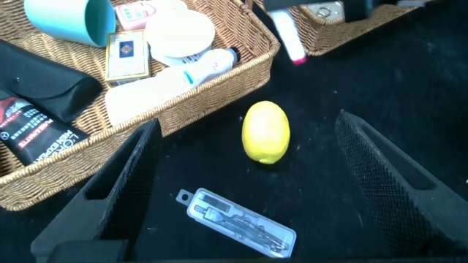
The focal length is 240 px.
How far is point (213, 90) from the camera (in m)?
0.310
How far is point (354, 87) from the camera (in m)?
0.382
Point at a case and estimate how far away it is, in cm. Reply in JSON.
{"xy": [237, 223], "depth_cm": 27.0}
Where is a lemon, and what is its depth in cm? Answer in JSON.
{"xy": [266, 131], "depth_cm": 27.8}
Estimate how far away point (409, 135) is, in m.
0.344
